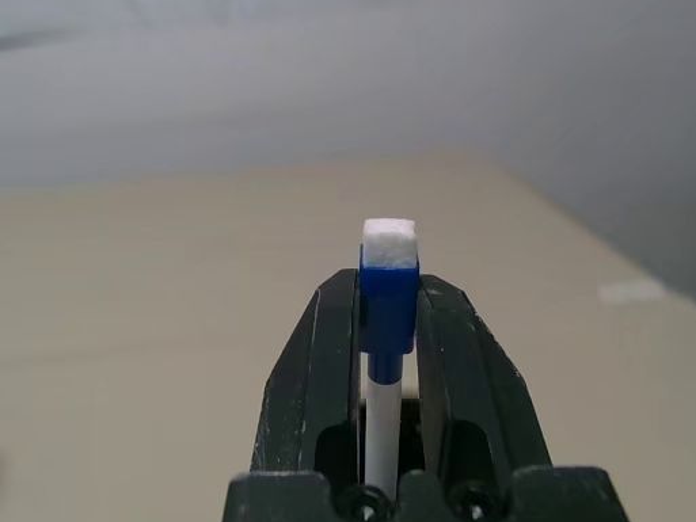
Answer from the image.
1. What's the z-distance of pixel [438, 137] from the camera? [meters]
approx. 1.26 metres
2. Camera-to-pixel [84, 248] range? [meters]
approx. 0.73 metres
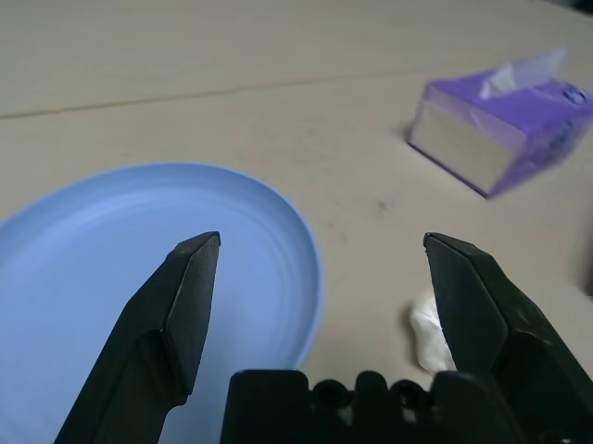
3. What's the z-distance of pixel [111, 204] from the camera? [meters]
approx. 0.25 metres
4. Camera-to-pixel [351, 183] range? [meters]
approx. 0.31 metres
